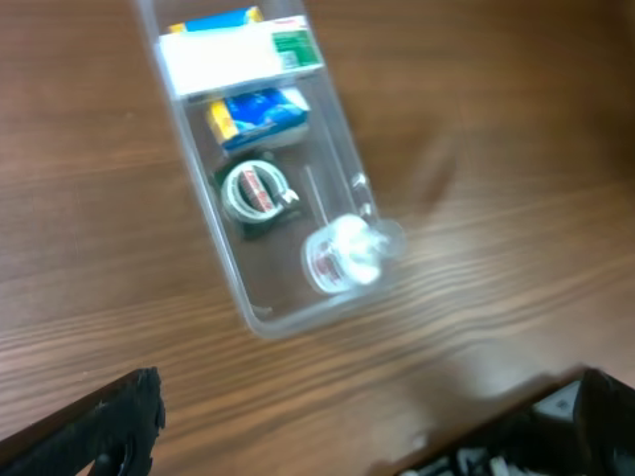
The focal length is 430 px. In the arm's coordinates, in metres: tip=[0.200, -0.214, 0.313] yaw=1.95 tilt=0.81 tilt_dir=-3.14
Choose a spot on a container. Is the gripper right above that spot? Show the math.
Container: pixel (286, 304)
Going straight down, the gripper lands at: (239, 368)
Offset right in the image ≈ 0.039 m
Offset up in the image ≈ 0.060 m
Image right, in the arm's axes = (cos(yaw), sin(yaw)) = (cos(1.95), sin(1.95)) = (-0.370, 0.929)
Image up, in the arm's axes = (-sin(yaw), cos(yaw)) = (-0.929, -0.370)
Move = offset right × image right + offset up × image up = 0.039 × (-0.370, 0.929) + 0.060 × (-0.929, -0.370) = (-0.070, 0.014) m
New position = tip + move = (0.200, -0.214) + (-0.070, 0.014) = (0.130, -0.200) m
Length of the move = √((-0.070)² + 0.014²) = 0.071 m
Lined up (within 0.02 m)? 0.071 ≥ 0.02, so no
